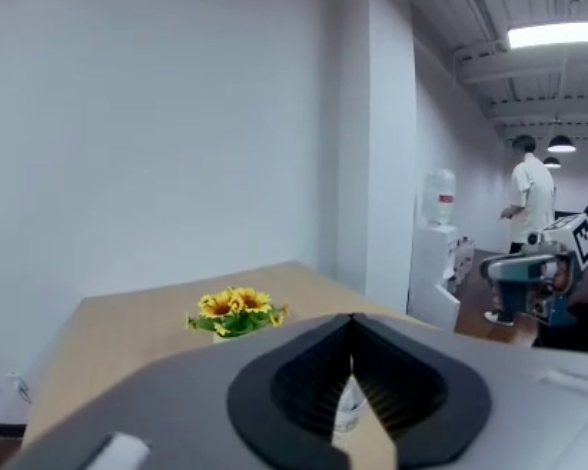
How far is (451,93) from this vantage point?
69.99 inches

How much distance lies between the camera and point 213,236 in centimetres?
93.1

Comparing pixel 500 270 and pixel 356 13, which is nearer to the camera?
pixel 500 270

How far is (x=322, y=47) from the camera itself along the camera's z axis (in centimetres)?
94.9

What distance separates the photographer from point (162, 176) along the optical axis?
77.5 cm

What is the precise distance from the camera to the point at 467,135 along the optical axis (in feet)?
7.045

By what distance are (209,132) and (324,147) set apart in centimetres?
59.2

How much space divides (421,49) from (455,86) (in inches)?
35.92

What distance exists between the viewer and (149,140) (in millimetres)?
717

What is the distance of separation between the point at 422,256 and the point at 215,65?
175.5 cm

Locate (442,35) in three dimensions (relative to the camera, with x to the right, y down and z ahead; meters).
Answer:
(1.453, -2.101, 1.337)

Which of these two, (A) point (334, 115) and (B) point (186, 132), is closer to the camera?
(B) point (186, 132)

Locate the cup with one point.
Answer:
(349,409)

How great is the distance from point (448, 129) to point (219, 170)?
240.1 centimetres

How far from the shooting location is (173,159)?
0.780 metres

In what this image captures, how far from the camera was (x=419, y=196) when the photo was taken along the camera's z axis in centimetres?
170.4

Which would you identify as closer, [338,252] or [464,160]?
[338,252]

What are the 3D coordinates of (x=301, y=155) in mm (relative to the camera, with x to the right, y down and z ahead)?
(28, -407, 1057)
